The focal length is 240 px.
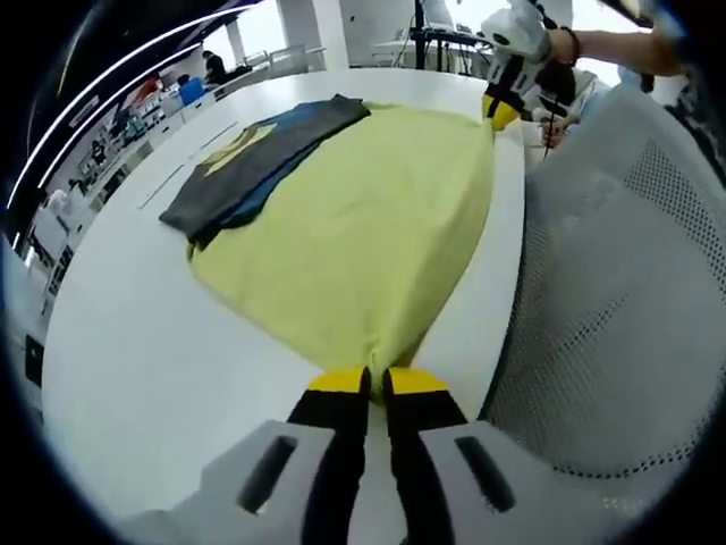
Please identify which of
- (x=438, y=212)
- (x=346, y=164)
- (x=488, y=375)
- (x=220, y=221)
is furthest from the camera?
(x=346, y=164)

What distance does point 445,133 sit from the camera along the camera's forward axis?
0.851ft

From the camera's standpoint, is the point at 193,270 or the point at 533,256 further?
the point at 193,270

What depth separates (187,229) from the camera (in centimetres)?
20.6

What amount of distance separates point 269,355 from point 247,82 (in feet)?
10.78

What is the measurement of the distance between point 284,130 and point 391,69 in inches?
18.71

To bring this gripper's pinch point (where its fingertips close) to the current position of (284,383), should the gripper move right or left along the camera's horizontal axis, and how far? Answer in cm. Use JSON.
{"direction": "left", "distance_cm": 5.2}

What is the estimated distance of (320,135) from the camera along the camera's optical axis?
276 mm

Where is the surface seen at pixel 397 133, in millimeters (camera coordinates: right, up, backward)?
(30, 168, -264)

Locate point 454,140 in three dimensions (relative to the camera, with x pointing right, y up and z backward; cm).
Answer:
(9.7, 15.4, -24.8)

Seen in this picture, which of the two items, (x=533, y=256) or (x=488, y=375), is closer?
(x=488, y=375)

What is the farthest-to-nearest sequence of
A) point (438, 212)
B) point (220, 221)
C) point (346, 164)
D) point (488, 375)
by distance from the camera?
1. point (346, 164)
2. point (220, 221)
3. point (438, 212)
4. point (488, 375)

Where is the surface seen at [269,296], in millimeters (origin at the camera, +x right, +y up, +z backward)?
(-73, -20, -157)

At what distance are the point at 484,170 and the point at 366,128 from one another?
0.16 metres

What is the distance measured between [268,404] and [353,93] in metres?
0.53

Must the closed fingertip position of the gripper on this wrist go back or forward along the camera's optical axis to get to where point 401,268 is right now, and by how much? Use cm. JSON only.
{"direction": "forward", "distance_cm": 3.4}

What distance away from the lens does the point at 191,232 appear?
0.20 m

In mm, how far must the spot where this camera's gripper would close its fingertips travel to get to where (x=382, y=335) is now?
18

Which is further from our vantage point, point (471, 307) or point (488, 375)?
point (471, 307)

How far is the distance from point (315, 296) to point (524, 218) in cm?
18.9

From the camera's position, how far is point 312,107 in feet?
1.15

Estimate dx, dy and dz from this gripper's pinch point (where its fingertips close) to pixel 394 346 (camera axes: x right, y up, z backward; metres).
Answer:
(0.014, 0.006, -0.005)

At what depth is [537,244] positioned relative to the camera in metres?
0.17

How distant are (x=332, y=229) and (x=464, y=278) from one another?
105 millimetres

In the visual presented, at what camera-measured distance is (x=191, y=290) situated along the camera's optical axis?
17.2 cm

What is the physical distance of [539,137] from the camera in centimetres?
64.9

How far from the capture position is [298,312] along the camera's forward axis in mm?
149
